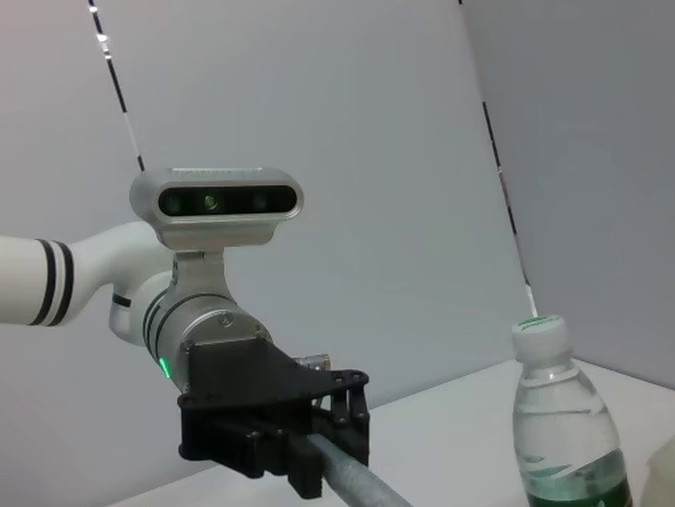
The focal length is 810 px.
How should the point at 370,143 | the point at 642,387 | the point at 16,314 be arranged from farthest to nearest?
the point at 370,143
the point at 642,387
the point at 16,314

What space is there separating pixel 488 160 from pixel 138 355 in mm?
459

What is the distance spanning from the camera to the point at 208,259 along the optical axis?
1.585ft

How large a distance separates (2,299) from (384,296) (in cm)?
48.7

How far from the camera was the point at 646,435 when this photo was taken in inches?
27.34

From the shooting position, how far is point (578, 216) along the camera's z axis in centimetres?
83.5

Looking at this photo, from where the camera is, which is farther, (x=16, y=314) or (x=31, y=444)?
(x=31, y=444)

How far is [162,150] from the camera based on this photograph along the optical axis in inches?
33.89

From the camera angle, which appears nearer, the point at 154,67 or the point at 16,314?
the point at 16,314

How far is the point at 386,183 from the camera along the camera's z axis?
0.928 metres

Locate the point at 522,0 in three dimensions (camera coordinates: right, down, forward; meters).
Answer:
(0.186, -0.255, 0.816)

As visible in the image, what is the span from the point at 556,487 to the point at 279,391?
0.172 metres

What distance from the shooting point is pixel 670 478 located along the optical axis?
1.694 ft

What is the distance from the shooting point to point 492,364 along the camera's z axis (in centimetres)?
98.2

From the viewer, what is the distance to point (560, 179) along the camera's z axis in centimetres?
84.4

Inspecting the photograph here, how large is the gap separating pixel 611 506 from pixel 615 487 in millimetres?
10

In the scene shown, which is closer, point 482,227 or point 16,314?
point 16,314

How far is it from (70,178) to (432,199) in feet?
1.314

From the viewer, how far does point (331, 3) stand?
0.895 metres

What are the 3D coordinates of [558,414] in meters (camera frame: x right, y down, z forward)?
(0.124, 0.091, 0.454)

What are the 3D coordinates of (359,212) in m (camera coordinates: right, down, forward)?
(0.025, -0.047, 0.923)

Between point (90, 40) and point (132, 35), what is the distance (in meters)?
0.043

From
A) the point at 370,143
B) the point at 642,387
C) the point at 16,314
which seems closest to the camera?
the point at 16,314
